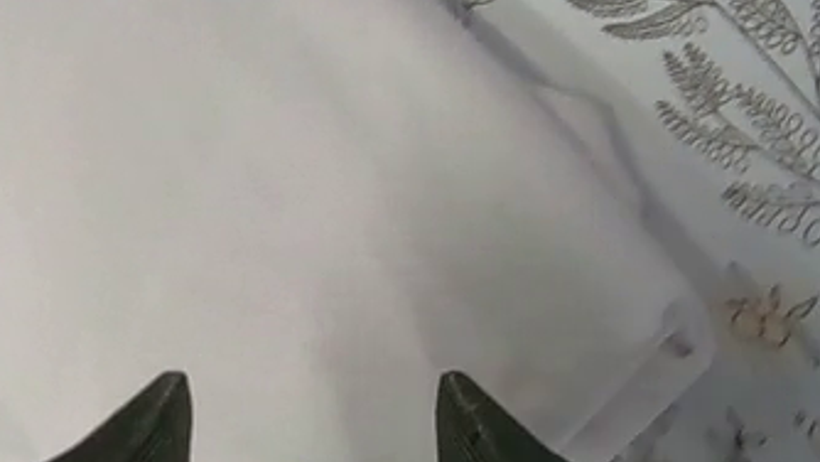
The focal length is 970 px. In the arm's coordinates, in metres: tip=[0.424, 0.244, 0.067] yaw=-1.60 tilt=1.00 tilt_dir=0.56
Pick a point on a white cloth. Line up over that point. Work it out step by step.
White cloth: at (168, 129)
Spot straight below the gripper: (442, 359)
Offset right in the image ≈ -0.073 m
Offset up in the image ≈ 0.043 m
Image right, in the arm's axes = (cos(yaw), sin(yaw)) = (cos(-1.60), sin(-1.60)) = (-0.029, -1.000)
Image up, in the arm's axes = (-sin(yaw), cos(yaw)) = (1.000, -0.029)
Move = offset right * image right + offset up * image up = -0.073 * (-0.029, -1.000) + 0.043 * (1.000, -0.029) = (0.045, 0.072) m
Goal = tip + move = (0.424, 0.244) + (0.045, 0.072) = (0.469, 0.316) m
Distance to move = sqrt(0.045^2 + 0.072^2) = 0.085 m
Lined up before moving (within 0.02 m)? 0.085 >= 0.02, so no
